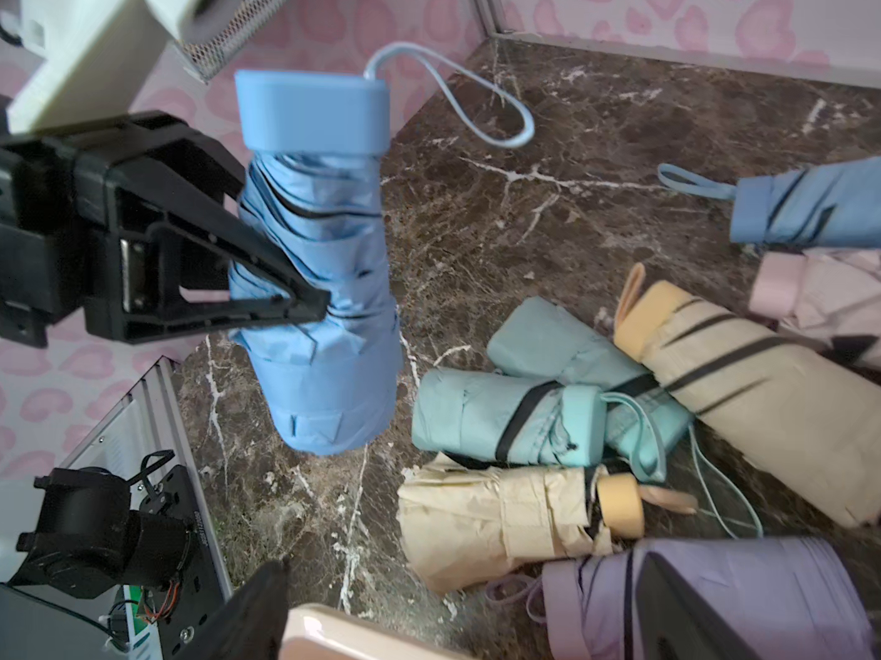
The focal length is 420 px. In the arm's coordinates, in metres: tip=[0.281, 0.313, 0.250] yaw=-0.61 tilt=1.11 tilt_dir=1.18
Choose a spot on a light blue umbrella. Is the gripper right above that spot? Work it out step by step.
Light blue umbrella: at (542, 346)
Going straight down, the gripper lands at: (593, 632)
Error right in the picture ≈ -0.002 m
Error up in the picture ≈ 0.184 m
Picture right, in the arm's axes = (cos(yaw), sin(yaw)) = (cos(-0.61), sin(-0.61)) = (0.820, -0.573)
Picture up, in the arm's axes = (-sin(yaw), cos(yaw)) = (0.573, 0.820)
Move = error right × picture right + error up × picture up = -0.002 × (0.820, -0.573) + 0.184 × (0.573, 0.820) = (0.104, 0.152) m
Target = tip + move = (0.281, 0.313) + (0.104, 0.152) = (0.385, 0.465) m
Distance to move = √(0.104² + 0.152²) = 0.184 m
Lined up (within 0.02 m)? 0.184 ≥ 0.02, so no
